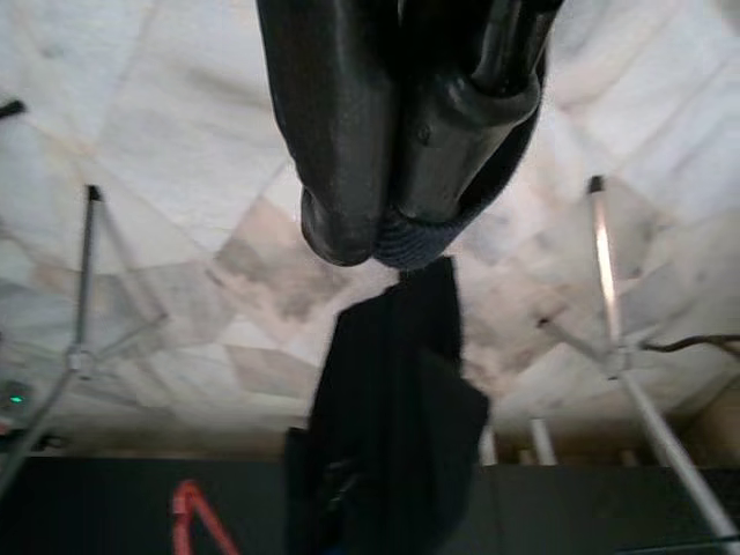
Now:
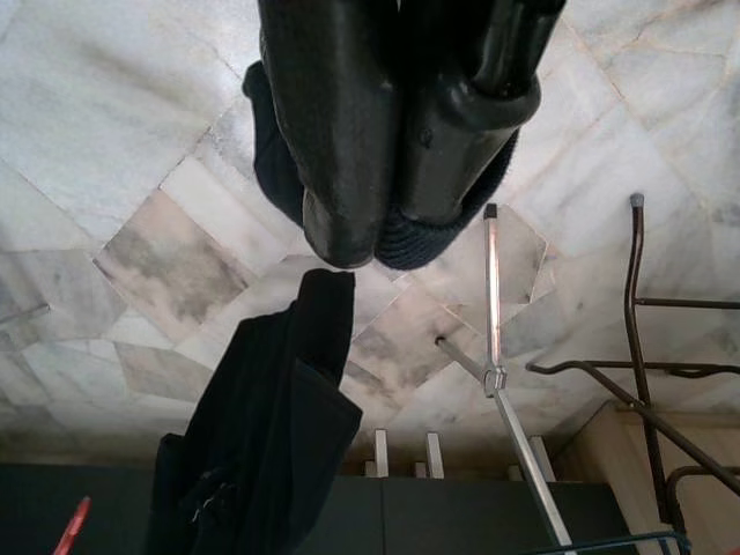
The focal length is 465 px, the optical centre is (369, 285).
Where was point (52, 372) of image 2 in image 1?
[174, 376]
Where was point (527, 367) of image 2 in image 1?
[641, 345]
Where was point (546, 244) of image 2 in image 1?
[659, 214]
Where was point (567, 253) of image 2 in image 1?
[683, 222]
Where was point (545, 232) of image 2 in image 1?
[657, 201]
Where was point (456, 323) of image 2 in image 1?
[560, 304]
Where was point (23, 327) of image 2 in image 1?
[149, 337]
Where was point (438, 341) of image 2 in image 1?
[542, 324]
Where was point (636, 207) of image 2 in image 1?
out of view
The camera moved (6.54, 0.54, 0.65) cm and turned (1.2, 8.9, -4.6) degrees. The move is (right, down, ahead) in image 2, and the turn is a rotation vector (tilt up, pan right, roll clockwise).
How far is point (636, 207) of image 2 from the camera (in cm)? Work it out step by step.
Match in image 1: out of view, so can't triangulate
Depth by eye ≈ 100.2 cm
